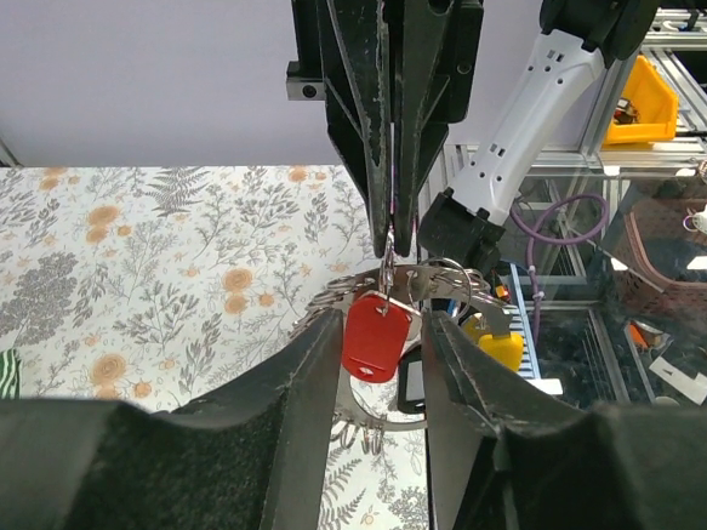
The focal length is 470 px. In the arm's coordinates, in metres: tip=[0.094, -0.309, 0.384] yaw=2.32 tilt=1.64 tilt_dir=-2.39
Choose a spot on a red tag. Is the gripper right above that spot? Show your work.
Red tag: at (376, 336)
Spot straight below the gripper: (379, 364)
Offset right in the picture ≈ -0.002 m
Offset up in the picture ≈ 0.007 m
Picture right, in the arm's axes = (cos(yaw), sin(yaw)) = (cos(2.32), sin(2.32)) = (-0.681, 0.732)
Picture up, in the arm's axes = (-sin(yaw), cos(yaw)) = (-0.732, -0.681)
Move = offset right × picture right + offset up × picture up = -0.002 × (-0.681, 0.732) + 0.007 × (-0.732, -0.681) = (-0.004, -0.006) m
Goal = tip + move = (0.094, -0.309) + (-0.004, -0.006) = (0.090, -0.315) m
Length of the move = √((-0.004)² + (-0.006)²) = 0.007 m
Lined up (within 0.02 m)? 0.007 < 0.02, so yes
